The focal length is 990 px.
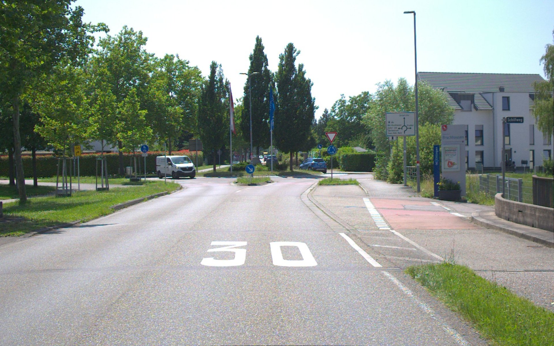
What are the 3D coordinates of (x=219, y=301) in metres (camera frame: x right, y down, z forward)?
(-0.58, 1.35, 10.24)

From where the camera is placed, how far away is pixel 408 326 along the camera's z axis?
8.78 meters

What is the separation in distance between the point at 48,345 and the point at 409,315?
11.3 feet

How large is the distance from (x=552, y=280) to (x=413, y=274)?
1739 mm

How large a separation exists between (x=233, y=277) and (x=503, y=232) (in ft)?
29.8

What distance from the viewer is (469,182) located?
4215 cm

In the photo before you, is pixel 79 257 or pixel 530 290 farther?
pixel 79 257

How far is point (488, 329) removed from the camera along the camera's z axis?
8350mm

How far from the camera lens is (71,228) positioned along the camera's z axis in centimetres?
2225

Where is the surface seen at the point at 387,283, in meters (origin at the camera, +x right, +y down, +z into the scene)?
(1.34, 1.35, 11.80)

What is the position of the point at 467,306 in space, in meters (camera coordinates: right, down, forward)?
(1.82, 1.29, 9.33)

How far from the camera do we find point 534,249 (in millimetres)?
16328

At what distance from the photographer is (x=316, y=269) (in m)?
13.3

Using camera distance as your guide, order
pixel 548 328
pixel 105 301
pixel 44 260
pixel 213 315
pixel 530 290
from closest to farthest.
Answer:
1. pixel 548 328
2. pixel 213 315
3. pixel 105 301
4. pixel 530 290
5. pixel 44 260

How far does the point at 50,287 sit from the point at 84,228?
10819mm

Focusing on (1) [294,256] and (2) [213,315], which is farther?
(1) [294,256]

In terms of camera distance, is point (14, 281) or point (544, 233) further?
point (544, 233)

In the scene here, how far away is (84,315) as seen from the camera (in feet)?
30.6

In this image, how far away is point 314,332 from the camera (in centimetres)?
849

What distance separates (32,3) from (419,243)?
15.0 m

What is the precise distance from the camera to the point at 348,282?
11884 mm

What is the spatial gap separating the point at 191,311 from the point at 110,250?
6.75 m

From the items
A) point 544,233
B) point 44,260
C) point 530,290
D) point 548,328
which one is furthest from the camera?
point 544,233
